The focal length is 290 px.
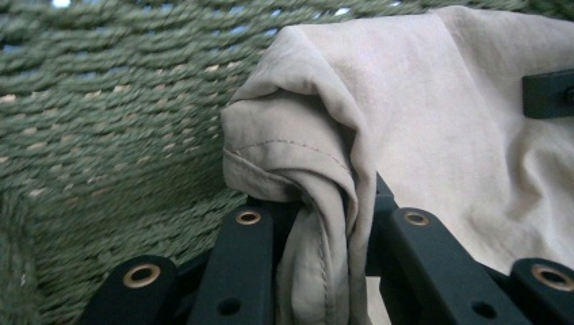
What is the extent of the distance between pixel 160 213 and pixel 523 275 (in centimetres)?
15.4

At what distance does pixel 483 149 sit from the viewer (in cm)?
17.0

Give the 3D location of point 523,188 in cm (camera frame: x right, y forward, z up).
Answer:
(13.7, 16.9, -1.5)

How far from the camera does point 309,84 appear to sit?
81 mm

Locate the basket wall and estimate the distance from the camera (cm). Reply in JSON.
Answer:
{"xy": [115, 115], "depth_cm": 12.8}

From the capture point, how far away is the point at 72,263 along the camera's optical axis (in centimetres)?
13.8

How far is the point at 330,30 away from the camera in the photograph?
0.118 metres

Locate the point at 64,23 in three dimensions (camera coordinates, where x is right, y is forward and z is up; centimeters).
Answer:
(-7.1, 9.2, 4.4)

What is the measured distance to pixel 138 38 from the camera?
10.8 centimetres

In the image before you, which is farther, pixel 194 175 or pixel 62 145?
pixel 194 175

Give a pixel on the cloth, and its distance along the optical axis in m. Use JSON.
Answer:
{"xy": [303, 136], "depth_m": 0.078}

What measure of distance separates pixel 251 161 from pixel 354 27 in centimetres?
8.5

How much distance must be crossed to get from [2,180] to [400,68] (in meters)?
0.183

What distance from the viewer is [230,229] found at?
71 millimetres

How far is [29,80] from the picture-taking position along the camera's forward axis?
100 mm

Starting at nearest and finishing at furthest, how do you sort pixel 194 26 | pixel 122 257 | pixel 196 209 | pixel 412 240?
pixel 412 240, pixel 194 26, pixel 122 257, pixel 196 209

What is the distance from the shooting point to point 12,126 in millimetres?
109

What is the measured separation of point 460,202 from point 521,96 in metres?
0.070

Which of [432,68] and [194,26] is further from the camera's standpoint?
[432,68]
